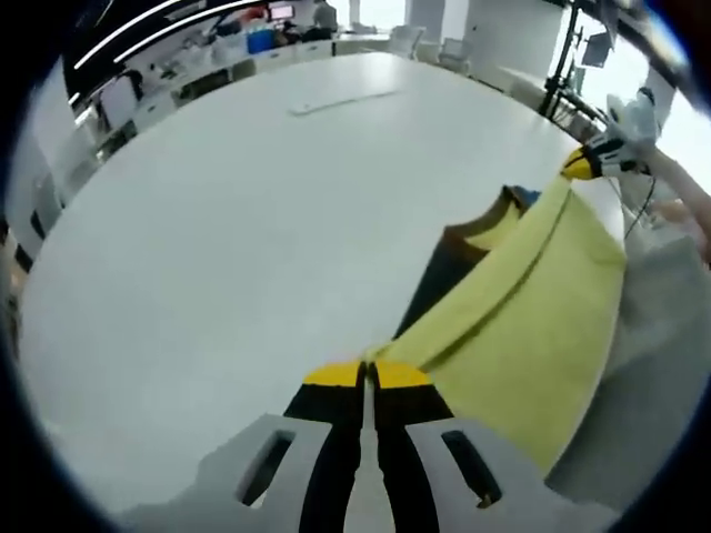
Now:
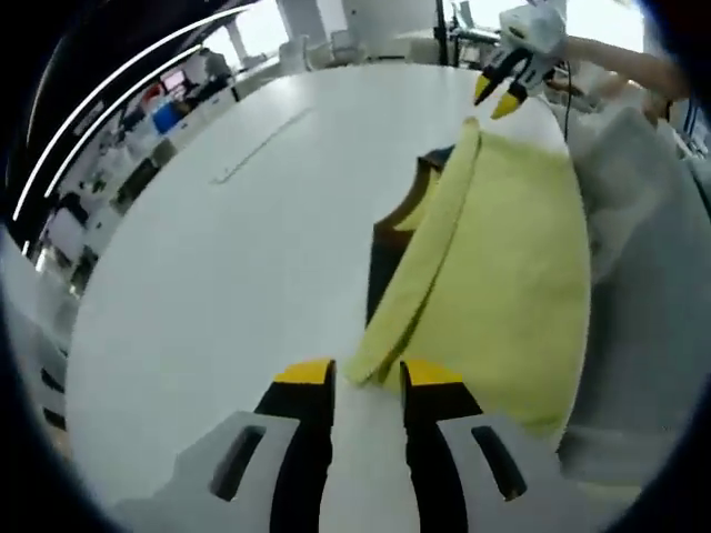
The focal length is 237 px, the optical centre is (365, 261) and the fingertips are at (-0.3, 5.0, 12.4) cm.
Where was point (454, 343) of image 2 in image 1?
[484, 382]
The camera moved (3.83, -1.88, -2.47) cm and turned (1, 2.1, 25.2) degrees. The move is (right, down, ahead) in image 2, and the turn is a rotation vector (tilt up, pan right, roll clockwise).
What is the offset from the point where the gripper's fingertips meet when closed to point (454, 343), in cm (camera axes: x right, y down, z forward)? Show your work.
Match in image 1: (484, 382)
Lens distortion: too large to triangulate
Depth by eye ≈ 16.3 cm
Right of the camera ≈ 6.8 cm
Down from the camera ≈ 6.3 cm
From the fingertips = (right, down, depth) - fingertips = (6.8, 6.3, 16.3) - (-0.3, 5.0, 12.4) = (7.1, 1.3, 3.9) cm
Is that point where the fingertips would close? no
